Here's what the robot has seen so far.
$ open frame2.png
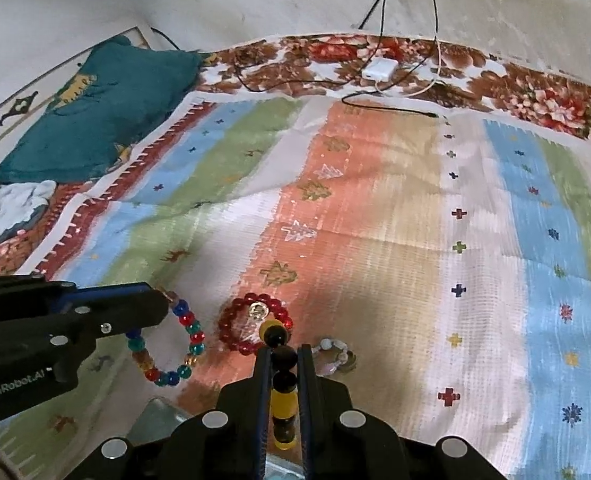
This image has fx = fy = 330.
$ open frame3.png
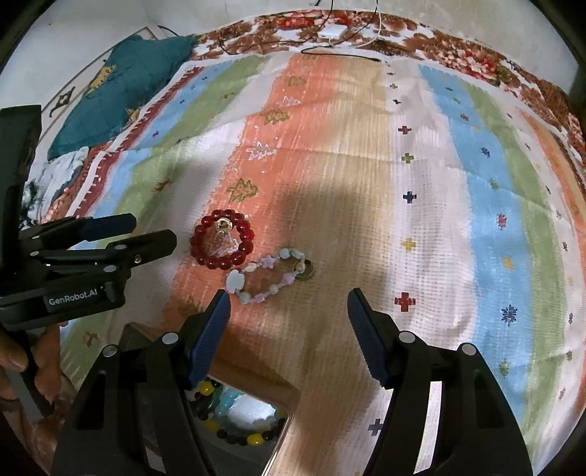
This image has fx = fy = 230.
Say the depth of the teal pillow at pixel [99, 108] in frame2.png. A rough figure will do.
I'd estimate 636 mm.
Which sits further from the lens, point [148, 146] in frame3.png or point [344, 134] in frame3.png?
I think point [148, 146] in frame3.png.
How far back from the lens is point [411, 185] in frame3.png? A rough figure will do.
The camera is 228 mm from point [411, 185] in frame3.png.
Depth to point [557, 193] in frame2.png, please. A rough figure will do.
Its depth is about 403 mm.
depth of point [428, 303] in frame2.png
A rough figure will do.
302 mm.
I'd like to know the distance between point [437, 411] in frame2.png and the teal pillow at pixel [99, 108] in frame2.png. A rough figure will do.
It comes to 852 mm.
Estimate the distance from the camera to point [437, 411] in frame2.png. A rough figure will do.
Approximately 224 mm.
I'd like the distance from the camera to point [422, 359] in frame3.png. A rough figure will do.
60 mm.
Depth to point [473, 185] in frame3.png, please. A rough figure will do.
210 mm or so.
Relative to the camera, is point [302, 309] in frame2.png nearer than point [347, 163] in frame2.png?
Yes.
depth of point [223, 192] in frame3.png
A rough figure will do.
The camera is 263 mm from point [223, 192] in frame3.png.
